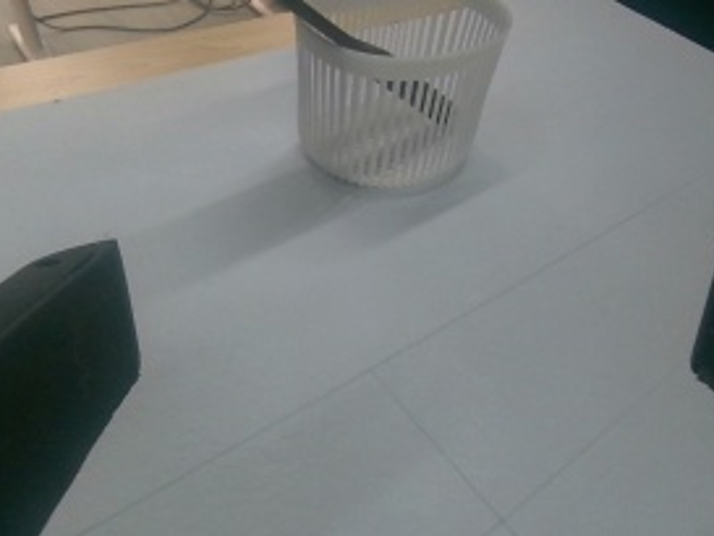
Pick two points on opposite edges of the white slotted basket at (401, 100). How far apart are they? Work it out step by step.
Actual size ≈ 11.5 cm
Edges: (299, 94), (487, 94)
Size in pixels = 487 - 299 = 188 px
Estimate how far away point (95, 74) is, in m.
0.455
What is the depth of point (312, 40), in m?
0.307
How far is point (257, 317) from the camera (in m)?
0.291
